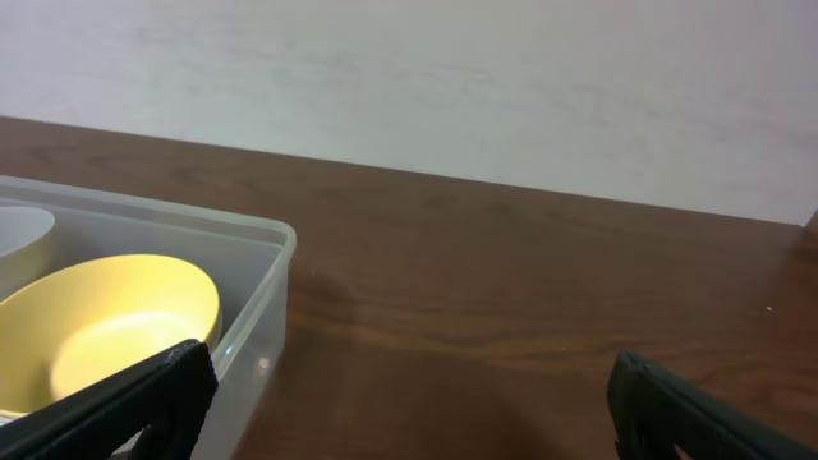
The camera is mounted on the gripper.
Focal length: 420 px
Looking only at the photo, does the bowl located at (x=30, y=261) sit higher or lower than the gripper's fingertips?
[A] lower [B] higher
[B]
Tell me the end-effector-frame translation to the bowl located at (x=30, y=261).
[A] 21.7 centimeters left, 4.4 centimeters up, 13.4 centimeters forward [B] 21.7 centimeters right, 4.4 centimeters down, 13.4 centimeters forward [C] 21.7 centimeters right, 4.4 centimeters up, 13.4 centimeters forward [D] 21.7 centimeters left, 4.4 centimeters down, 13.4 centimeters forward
[D]
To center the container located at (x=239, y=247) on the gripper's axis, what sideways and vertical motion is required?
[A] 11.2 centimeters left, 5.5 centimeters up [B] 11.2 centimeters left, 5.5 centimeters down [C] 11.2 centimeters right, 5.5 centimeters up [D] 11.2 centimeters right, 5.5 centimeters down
[B]
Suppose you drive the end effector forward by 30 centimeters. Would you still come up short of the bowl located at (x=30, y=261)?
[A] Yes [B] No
[B]
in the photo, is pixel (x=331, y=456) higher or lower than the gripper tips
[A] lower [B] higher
[A]
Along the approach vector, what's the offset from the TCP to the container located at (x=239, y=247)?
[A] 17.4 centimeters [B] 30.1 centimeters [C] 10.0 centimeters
[A]
